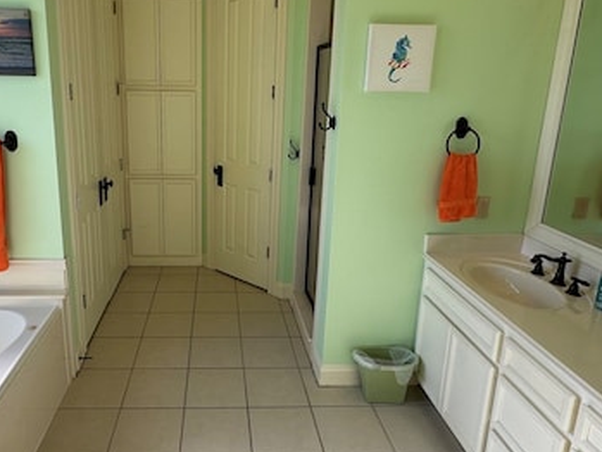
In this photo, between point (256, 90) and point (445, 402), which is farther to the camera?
point (256, 90)

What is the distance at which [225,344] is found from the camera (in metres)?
2.64

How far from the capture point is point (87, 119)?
7.39 ft

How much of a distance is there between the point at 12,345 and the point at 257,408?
117 centimetres

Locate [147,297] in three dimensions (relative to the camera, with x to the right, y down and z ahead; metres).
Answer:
(-1.16, 0.52, 3.08)

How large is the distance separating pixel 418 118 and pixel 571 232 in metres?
0.80

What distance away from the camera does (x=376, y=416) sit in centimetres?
226

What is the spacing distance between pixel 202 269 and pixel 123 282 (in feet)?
2.17

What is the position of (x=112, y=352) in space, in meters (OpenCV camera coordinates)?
(-1.12, 0.74, 2.43)

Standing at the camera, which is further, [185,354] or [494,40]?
[185,354]

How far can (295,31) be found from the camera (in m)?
2.72

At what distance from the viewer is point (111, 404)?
2074 mm

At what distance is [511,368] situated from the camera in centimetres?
168

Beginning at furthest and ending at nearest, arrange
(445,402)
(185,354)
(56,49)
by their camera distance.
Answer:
(185,354), (445,402), (56,49)

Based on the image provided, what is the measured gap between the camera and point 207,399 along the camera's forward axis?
2.19m

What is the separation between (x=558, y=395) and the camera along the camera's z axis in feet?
4.85

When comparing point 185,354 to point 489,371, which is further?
point 185,354

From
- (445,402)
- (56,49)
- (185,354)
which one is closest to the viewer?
(56,49)

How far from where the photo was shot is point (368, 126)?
78.8 inches

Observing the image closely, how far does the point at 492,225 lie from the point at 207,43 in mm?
2290

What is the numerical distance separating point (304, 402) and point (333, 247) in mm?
797

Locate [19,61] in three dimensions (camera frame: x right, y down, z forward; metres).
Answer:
(-1.23, -0.72, 1.61)

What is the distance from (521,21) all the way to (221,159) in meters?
2.11
